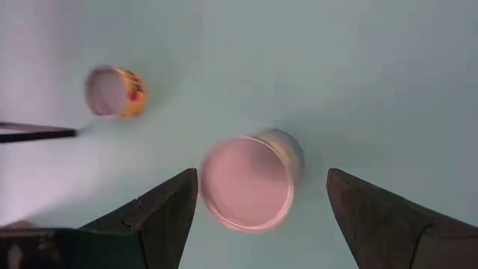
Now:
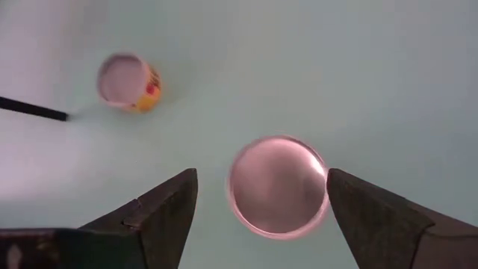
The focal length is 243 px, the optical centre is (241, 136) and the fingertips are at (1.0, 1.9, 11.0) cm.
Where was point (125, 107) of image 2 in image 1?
[117, 118]
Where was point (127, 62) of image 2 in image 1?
[108, 74]
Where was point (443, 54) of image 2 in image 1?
out of view
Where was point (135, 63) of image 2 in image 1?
[115, 74]
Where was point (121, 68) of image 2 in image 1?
[104, 81]
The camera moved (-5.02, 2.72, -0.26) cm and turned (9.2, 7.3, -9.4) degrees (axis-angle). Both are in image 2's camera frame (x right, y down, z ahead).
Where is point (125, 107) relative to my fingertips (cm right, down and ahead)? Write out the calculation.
Same point in image 1: (117, 118)
Lens distortion: small
With the camera's turn undone = (117, 118) rotated by (-9.2, -7.3, 9.4) degrees = (78, 133)
Disparity in x = 78 - 125 = -47 px
Pixels from centre = 78 - 241 = -163 px
Depth = (focal length · move right - pixels from centre · move ahead) / disparity = (243 · (-5.02) - (-163) · (-0.26)) / (-47) = (-1219.86 - 42.38) / (-47) = -1262.24 / (-47) = 26.9 cm
Right of the camera = (x - centre x) · depth / focal length = (125 - 241) · 26.9 / 243 = -12.8 cm
Down from the camera = (y - centre y) · depth / focal length = (107 - 136) · 26.9 / 243 = -3.2 cm
Offset = (right, down, depth) - fingertips = (-12.8, -3.2, 26.9) - (1.0, 1.9, 11.0) = (-13.8, -5.1, 15.9) cm
Is that point where the fingertips would close? no
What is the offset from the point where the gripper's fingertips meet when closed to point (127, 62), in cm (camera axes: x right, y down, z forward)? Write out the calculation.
Same point in image 1: (108, 74)
Lens distortion: small
With the camera's turn undone = (108, 74) rotated by (-9.2, -7.3, 9.4) degrees = (80, 87)
Disparity in x = 80 - 127 = -47 px
Pixels from centre = 80 - 241 = -161 px
Depth = (focal length · move right - pixels from centre · move ahead) / disparity = (243 · (-5.02) - (-161) · (-0.26)) / (-47) = (-1219.86 - 41.86) / (-47) = -1261.72 / (-47) = 26.8 cm
Right of the camera ≈ -12.7 cm
Down from the camera ≈ -8.3 cm
Offset = (right, down, depth) - fingertips = (-12.7, -8.3, 26.8) - (1.0, 1.9, 11.0) = (-13.7, -10.2, 15.8) cm
Is that point where the fingertips would close? no
